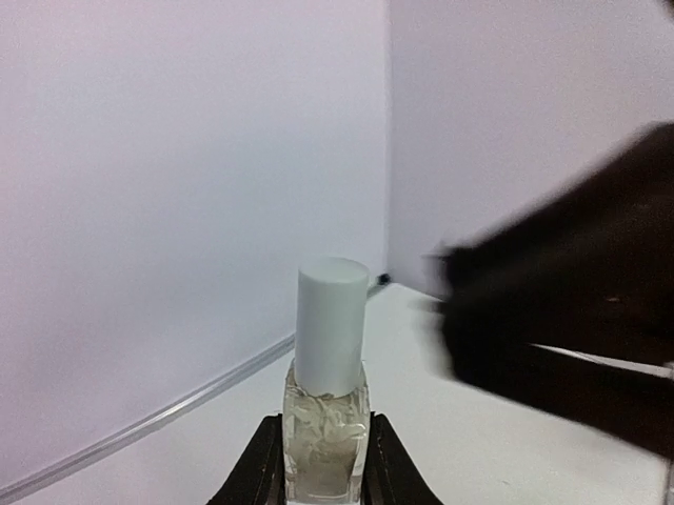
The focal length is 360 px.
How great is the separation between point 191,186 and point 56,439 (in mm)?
459

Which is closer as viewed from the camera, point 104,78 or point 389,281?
point 104,78

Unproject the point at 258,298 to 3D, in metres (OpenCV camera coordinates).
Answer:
(-0.124, 0.094, 0.628)

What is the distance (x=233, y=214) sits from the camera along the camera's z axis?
1.778ft

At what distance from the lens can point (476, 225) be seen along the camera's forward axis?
72.4 cm

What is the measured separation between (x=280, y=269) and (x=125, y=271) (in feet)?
0.930

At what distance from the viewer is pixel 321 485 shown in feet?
0.229

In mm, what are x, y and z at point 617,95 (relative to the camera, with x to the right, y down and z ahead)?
(487, -253, 429)

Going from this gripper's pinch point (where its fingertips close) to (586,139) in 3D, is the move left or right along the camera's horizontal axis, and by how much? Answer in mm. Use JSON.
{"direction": "right", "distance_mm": 453}

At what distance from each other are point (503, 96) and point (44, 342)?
2.804ft

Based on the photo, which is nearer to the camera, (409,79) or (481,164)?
(481,164)

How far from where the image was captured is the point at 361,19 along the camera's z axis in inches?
23.72

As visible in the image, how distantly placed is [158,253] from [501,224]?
2.083 feet

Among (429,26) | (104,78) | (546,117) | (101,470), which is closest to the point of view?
(104,78)

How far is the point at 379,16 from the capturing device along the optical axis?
2.077 ft

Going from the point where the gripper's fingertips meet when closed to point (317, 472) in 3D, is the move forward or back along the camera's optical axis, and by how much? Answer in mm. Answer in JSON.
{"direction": "back", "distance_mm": 23}

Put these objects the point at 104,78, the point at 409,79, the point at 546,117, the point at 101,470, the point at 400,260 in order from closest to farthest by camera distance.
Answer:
1. the point at 104,78
2. the point at 101,470
3. the point at 546,117
4. the point at 409,79
5. the point at 400,260

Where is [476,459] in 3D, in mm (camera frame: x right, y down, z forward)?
(211, 303, 418)

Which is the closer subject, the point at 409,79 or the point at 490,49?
the point at 490,49

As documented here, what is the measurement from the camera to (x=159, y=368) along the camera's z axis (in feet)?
1.680

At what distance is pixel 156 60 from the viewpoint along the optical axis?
0.381m

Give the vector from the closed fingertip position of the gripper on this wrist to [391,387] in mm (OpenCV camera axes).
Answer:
(106, 187, 472)

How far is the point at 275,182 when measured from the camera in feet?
1.916

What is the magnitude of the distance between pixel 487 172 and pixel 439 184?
11.9 cm

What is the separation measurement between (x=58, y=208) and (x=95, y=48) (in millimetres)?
198

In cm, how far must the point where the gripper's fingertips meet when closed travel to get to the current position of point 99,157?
42.6

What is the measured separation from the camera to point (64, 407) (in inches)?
15.69
